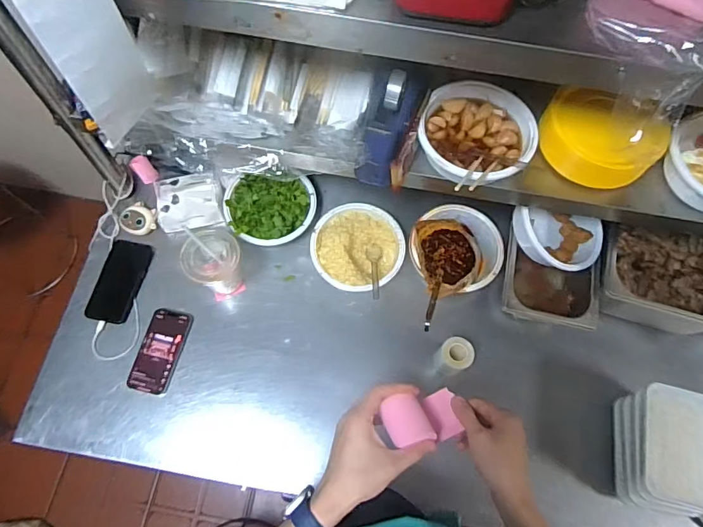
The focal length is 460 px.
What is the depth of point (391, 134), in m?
0.620
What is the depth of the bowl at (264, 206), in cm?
88.7
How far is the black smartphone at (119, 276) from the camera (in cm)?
85.3
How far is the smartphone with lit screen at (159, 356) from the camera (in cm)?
80.4
